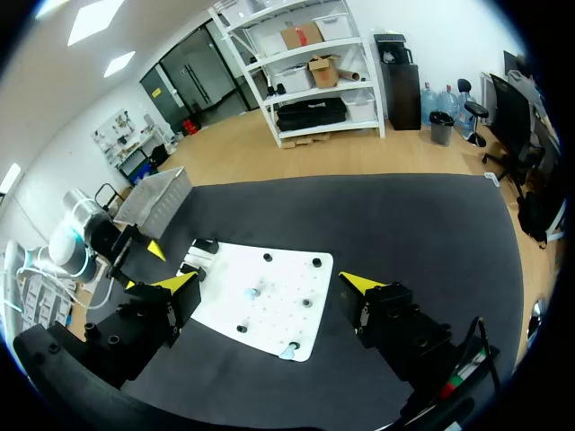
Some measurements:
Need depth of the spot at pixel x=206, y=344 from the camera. 0.235 m
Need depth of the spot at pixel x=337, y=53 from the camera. 1.322 m
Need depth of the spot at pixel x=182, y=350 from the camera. 0.234 m
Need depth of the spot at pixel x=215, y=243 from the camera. 0.339 m
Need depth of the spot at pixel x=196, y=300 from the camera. 0.094 m
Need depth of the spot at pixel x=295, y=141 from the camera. 1.992 m
